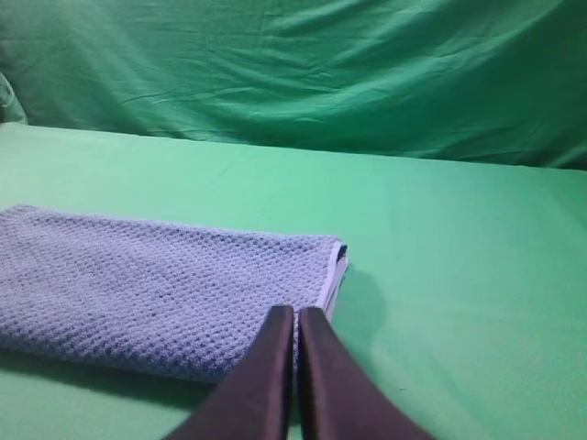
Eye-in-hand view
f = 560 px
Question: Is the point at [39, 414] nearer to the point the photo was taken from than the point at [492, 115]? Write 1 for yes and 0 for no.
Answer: 1

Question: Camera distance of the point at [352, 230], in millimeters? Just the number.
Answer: 609

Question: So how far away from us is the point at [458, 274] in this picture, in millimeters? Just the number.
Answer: 533

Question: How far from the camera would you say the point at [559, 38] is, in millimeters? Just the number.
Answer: 793

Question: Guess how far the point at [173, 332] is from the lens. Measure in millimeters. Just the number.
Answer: 410

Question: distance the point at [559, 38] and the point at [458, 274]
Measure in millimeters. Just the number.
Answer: 468

